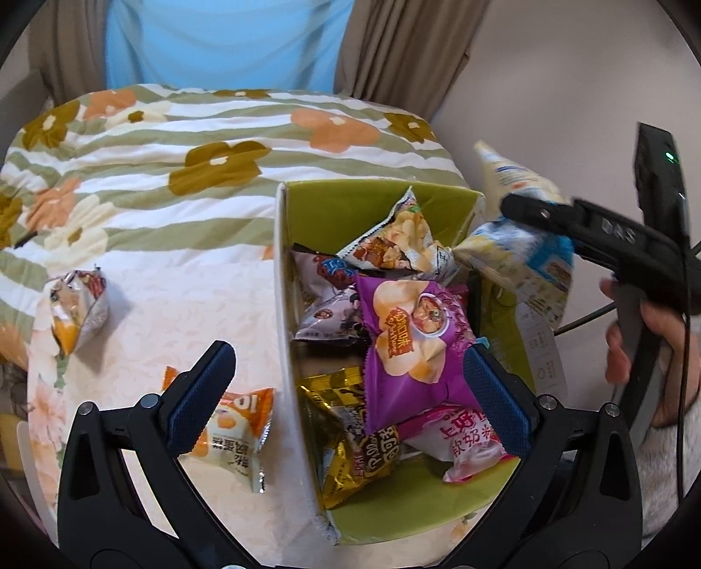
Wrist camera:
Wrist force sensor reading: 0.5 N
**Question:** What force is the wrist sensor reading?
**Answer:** The wrist sensor is reading 0.5 N.

**Question:** Give me the range from the camera to the beige wall at (548, 88).
**Answer:** approx. 57.3 centimetres

**Question:** Checking: how far is the green cardboard box at (364, 199) from my camera right now?
**Answer:** approx. 28.5 centimetres

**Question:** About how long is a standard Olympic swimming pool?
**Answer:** A standard Olympic swimming pool is 50 metres long.

**Question:** How do the purple chip bag at (416, 346) and the striped flowered quilt at (210, 145) compare, which is closer to the camera?
**Answer:** the purple chip bag

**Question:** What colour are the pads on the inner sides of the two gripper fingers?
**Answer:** The pads are dark blue.

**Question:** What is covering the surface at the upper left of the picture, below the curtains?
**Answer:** A striped, flowered quilt

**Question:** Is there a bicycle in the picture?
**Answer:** No, there is no bicycle in the picture.

